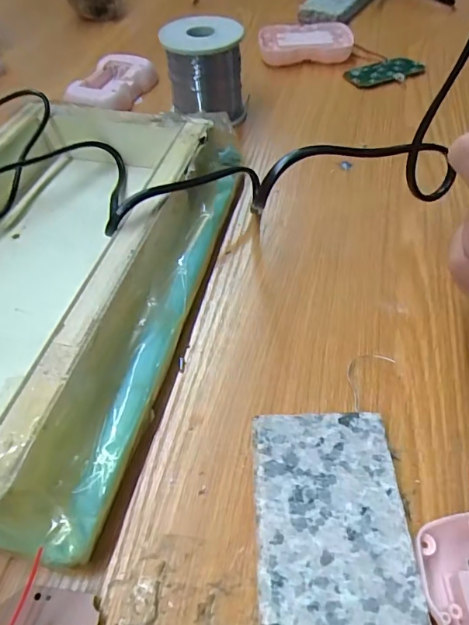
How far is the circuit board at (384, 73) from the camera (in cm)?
42.5
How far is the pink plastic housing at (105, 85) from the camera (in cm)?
39.8
